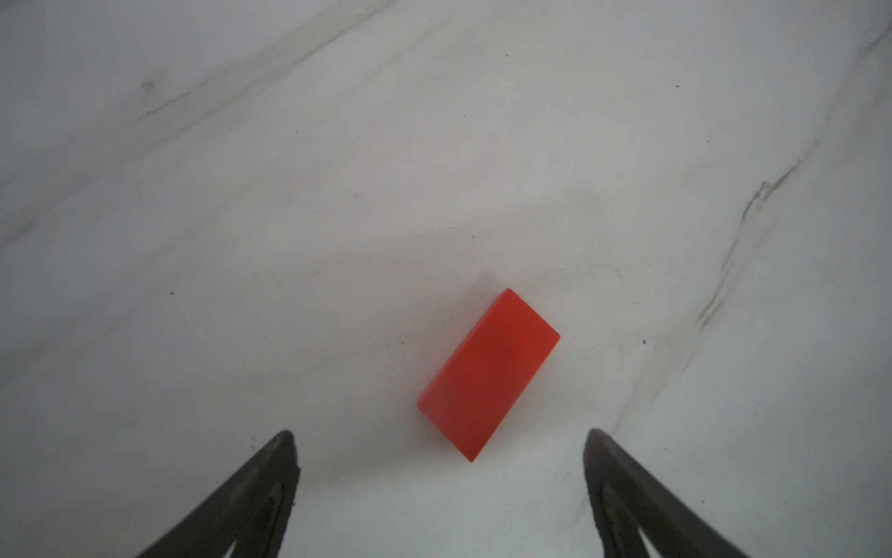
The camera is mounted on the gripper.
TCP to the red wood block along tool axis (cm): 3.4
the red wood block lateral offset (cm): right 2.0
